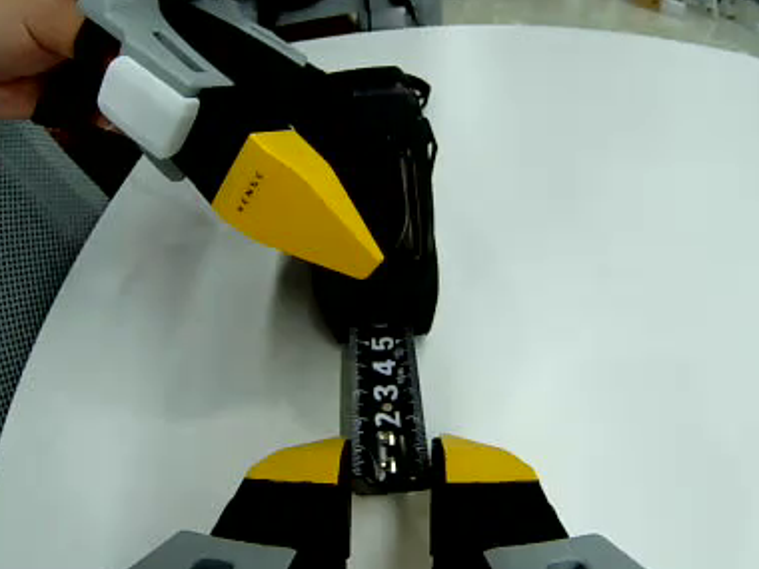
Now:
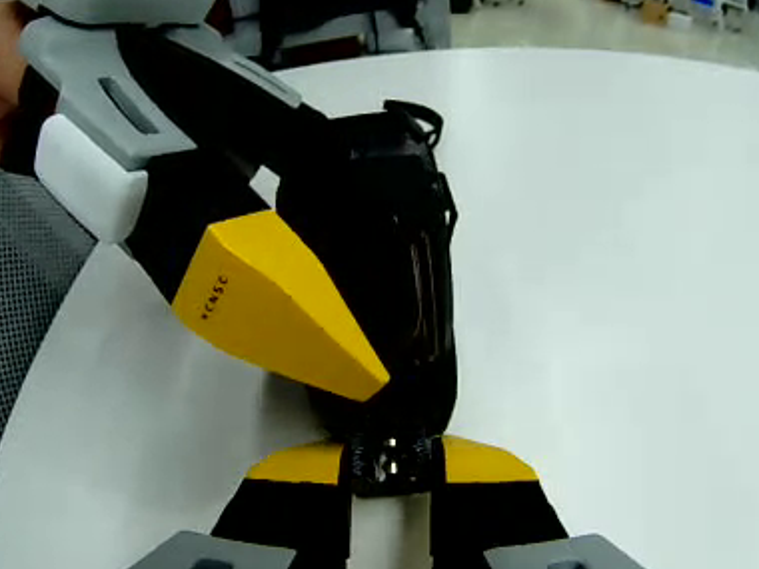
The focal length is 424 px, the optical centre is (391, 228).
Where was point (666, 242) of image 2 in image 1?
[630, 193]
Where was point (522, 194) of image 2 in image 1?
[501, 150]
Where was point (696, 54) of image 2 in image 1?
[688, 38]
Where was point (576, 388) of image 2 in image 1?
[545, 306]
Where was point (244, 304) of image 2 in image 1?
[274, 194]
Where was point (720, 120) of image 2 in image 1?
[693, 95]
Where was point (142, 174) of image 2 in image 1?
[195, 100]
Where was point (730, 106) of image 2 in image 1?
[705, 83]
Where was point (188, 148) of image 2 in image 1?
[229, 85]
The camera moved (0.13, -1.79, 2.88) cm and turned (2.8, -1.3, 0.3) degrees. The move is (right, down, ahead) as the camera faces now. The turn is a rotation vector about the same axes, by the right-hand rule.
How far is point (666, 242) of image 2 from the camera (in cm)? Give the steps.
Same point in image 1: (630, 193)
Lens distortion: too large to triangulate
Depth ~ 18.8 cm
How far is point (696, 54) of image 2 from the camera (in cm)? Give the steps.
Same point in image 1: (688, 38)
Lens distortion: too large to triangulate
Depth ~ 221.9 cm
